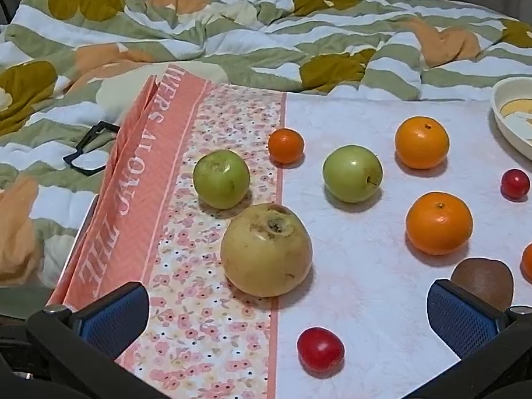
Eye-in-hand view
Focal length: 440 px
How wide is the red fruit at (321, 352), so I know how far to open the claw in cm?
3.2 cm
